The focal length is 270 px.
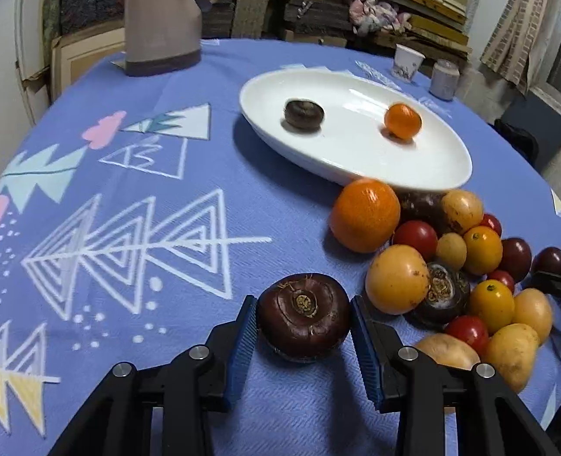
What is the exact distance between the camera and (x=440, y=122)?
28.6 cm

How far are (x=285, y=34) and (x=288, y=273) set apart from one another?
150.7 cm

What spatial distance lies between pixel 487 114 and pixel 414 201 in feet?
5.79

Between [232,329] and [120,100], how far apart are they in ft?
1.23

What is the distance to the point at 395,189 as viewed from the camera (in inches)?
6.80

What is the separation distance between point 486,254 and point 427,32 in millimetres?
1662

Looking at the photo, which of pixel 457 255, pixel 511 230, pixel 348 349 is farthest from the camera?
pixel 511 230

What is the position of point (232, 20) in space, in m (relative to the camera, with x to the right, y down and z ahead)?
(-0.281, -1.091, 1.082)

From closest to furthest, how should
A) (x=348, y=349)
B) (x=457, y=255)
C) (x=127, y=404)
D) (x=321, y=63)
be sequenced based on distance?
(x=127, y=404) < (x=348, y=349) < (x=457, y=255) < (x=321, y=63)

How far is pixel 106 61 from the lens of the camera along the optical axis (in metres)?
0.44

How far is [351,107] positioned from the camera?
32.4 cm

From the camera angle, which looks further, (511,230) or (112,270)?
(511,230)

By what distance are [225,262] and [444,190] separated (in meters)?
0.17

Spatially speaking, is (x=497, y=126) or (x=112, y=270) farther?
(x=497, y=126)

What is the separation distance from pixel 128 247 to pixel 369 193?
0.16 meters

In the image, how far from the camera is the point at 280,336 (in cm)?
10.6

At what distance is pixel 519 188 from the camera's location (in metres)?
0.28

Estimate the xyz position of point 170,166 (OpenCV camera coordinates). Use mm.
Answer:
(-95, -53, 214)

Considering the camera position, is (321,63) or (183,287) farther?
(321,63)

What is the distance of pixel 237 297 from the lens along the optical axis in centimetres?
14.5

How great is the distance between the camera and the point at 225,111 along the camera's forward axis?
289 mm

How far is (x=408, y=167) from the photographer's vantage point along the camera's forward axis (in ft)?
0.80

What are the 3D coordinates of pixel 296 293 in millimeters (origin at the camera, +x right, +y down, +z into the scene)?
(7, 29, 115)
